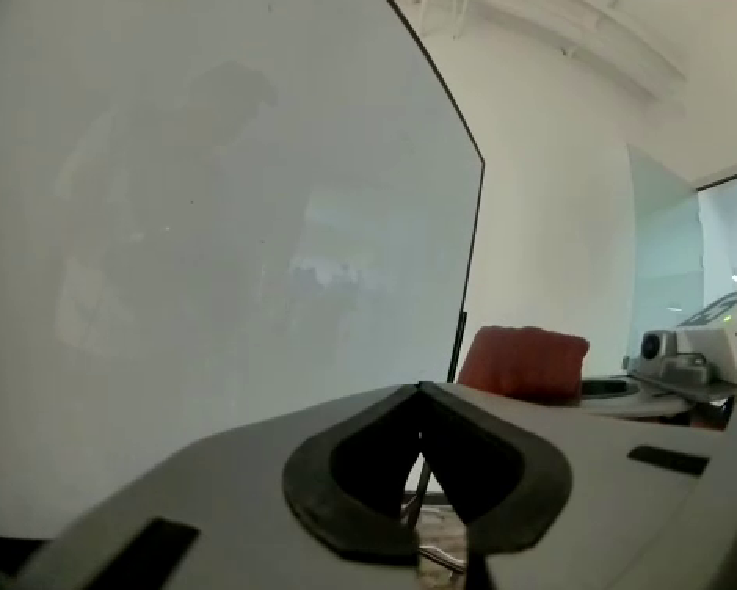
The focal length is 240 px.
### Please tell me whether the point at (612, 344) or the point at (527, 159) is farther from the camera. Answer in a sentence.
The point at (527, 159), it's more distant.

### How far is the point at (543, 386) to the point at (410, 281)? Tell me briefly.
Around 0.414 m.

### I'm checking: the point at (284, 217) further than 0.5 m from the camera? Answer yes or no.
No.

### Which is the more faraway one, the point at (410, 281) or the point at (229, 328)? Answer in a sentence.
I'd go with the point at (410, 281).

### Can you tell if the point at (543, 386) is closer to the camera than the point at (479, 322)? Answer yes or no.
Yes.

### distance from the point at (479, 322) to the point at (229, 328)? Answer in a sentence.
It's about 1.123 m.

